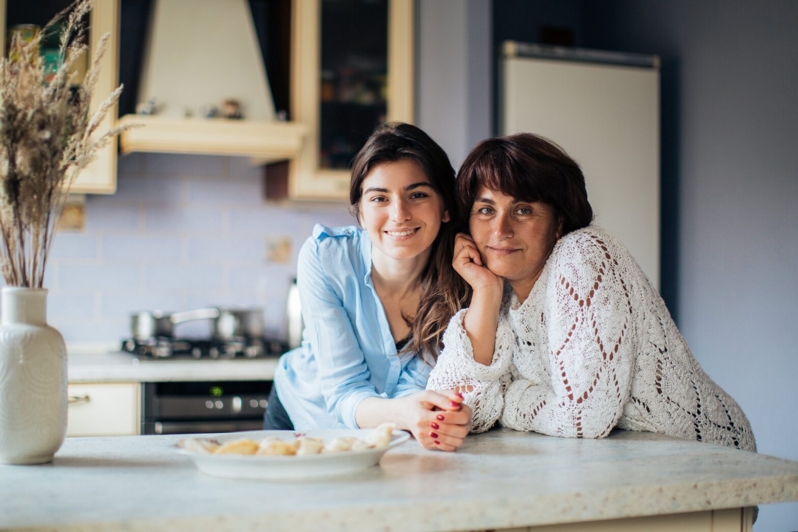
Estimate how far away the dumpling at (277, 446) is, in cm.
100.8
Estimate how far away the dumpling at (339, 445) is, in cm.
102.9
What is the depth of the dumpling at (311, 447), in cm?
101.8
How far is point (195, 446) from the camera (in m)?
1.044
